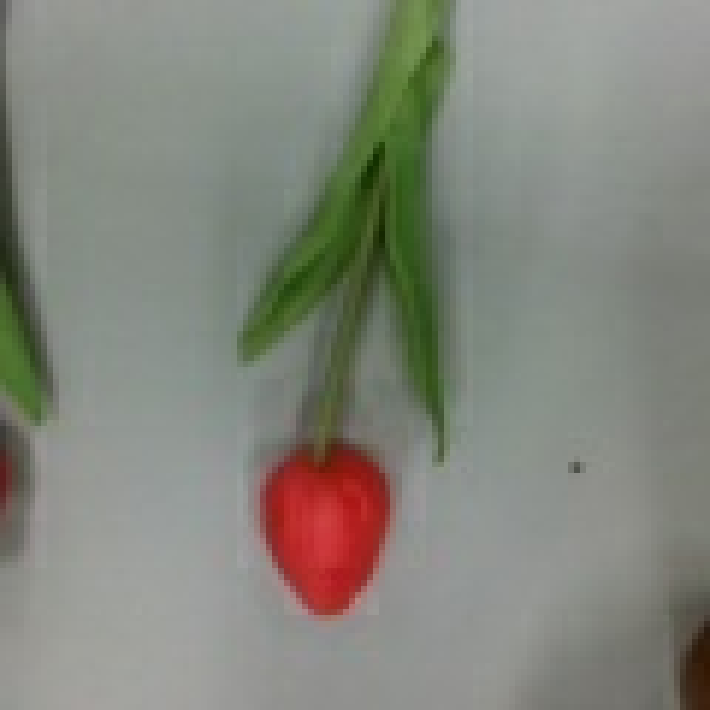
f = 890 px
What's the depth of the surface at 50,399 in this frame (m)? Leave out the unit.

0.244

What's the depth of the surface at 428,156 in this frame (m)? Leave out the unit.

0.220

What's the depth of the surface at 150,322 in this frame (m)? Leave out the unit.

0.236

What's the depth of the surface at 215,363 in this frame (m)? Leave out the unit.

0.240

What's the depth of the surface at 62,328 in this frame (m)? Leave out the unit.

0.238

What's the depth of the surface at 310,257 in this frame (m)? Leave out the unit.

0.216

